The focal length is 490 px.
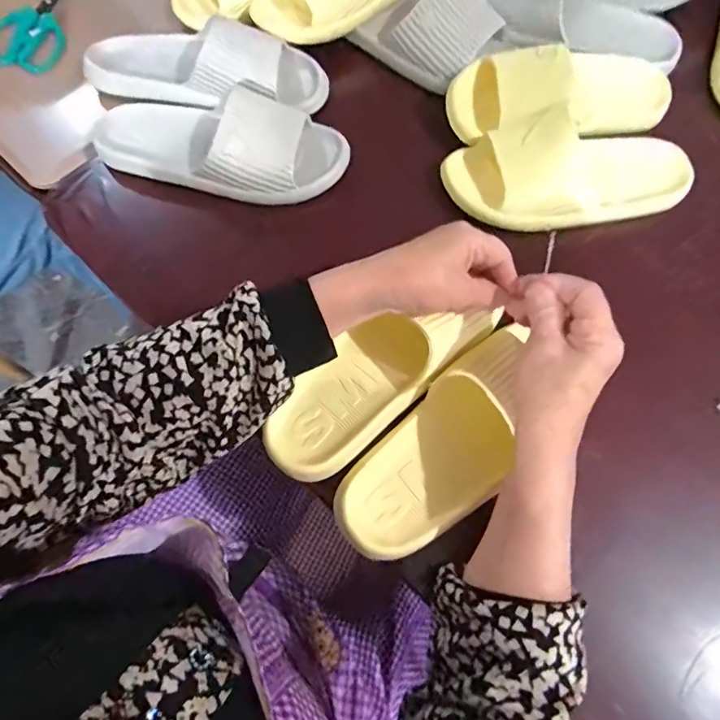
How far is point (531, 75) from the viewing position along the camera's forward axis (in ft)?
1.695

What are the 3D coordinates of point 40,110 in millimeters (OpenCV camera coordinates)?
(-390, -305, 599)

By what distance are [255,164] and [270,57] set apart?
153mm

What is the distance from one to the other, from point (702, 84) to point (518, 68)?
0.854 ft

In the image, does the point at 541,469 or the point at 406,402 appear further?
the point at 406,402

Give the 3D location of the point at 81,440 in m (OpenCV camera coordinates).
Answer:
(-0.165, 0.047, 0.290)

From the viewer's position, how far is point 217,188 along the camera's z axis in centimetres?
50.8

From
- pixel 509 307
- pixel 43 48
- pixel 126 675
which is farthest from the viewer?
pixel 43 48

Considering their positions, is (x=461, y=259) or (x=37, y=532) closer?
(x=37, y=532)

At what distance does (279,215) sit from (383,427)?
26.0cm

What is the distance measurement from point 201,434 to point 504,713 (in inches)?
10.49

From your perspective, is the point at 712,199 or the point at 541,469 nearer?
the point at 541,469

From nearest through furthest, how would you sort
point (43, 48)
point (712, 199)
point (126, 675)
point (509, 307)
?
1. point (126, 675)
2. point (509, 307)
3. point (712, 199)
4. point (43, 48)

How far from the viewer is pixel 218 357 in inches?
12.83

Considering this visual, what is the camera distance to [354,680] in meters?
0.508

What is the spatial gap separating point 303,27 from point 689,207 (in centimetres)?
47.7

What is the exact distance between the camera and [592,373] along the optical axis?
12.71 inches

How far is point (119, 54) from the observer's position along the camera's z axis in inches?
22.12

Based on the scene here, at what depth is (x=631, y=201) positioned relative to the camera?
0.505 meters

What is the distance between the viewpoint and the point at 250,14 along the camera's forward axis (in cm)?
59.4

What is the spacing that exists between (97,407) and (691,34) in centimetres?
79.3

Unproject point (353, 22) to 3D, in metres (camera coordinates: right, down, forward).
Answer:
(-0.008, -0.398, 0.579)

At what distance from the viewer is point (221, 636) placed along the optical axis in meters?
0.276
